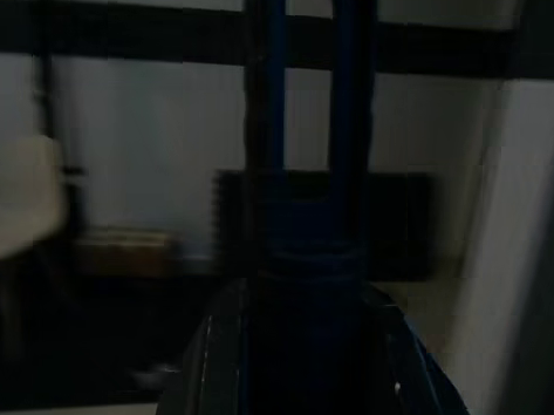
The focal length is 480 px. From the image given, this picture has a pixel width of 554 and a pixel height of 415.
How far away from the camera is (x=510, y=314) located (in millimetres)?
786

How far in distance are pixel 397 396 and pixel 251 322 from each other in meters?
0.03

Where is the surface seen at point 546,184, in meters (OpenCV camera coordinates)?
(0.402, -0.034, 0.714)

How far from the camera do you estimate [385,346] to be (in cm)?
7.7

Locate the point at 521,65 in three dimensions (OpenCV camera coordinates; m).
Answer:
(0.393, -0.228, 0.771)

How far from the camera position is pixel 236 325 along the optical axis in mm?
76

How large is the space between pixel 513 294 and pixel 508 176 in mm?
196

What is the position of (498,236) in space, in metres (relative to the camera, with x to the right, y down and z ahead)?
(0.379, 0.050, 0.815)

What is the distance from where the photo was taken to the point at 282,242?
7.6 cm

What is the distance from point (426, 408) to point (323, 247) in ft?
0.09

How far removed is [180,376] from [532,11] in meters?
0.87

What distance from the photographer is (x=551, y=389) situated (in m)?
0.83

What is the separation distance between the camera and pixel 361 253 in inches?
3.11

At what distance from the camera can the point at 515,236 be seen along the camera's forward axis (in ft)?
2.55

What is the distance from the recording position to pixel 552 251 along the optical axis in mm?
742

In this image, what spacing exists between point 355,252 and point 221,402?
0.103 ft

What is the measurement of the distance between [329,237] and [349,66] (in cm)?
2.7

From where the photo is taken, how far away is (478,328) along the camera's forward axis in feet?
2.82
